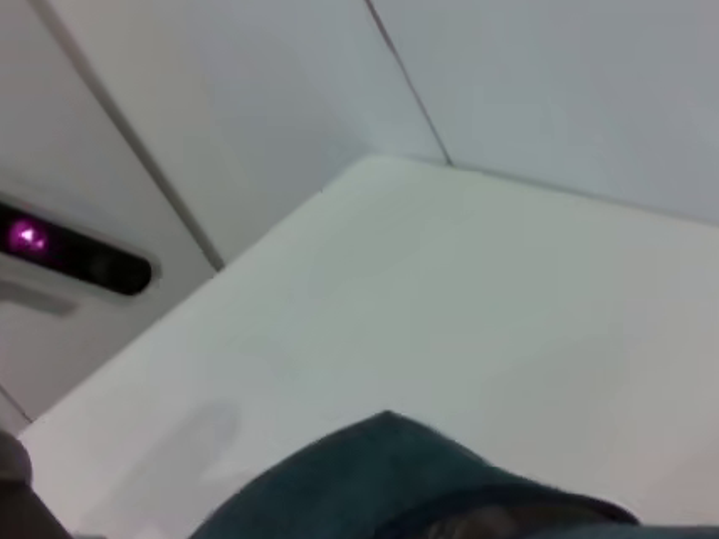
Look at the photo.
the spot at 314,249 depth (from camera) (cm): 80.2
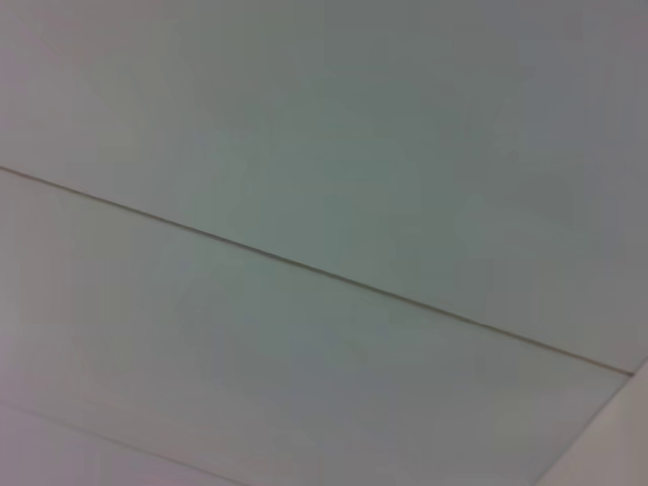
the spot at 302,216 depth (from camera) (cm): 44.6
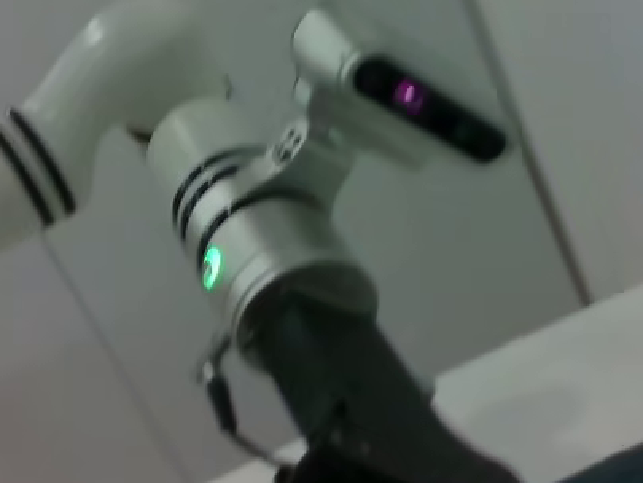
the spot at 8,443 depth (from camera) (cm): 156.3
